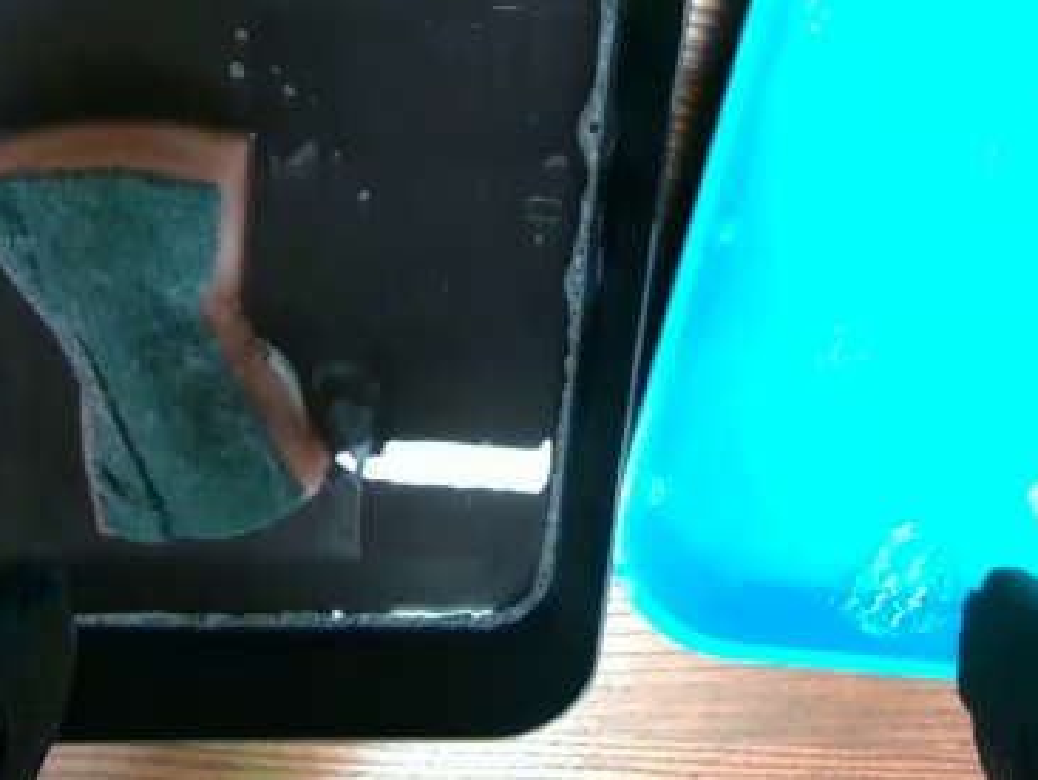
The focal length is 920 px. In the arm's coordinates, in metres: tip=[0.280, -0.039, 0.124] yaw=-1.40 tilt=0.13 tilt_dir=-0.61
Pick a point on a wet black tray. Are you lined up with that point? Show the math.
Wet black tray: pixel (171, 682)
Going straight down, the gripper lands at: (464, 231)
Offset right in the picture ≈ -0.078 m
Offset up in the picture ≈ -0.116 m
Picture right, in the arm's axes = (cos(yaw), sin(yaw)) = (cos(-1.40), sin(-1.40)) = (0.170, -0.985)
Picture up, in the arm's axes = (-sin(yaw), cos(yaw)) = (0.985, 0.170)
Move = offset right × picture right + offset up × picture up = -0.078 × (0.170, -0.985) + (-0.116) × (0.985, 0.170) = (-0.128, 0.057) m
Goal = tip + move = (0.280, -0.039) + (-0.128, 0.057) = (0.152, 0.018) m
Distance to move = √((-0.128)² + 0.057²) = 0.140 m
Lined up (within 0.02 m)? 0.140 ≥ 0.02, so no
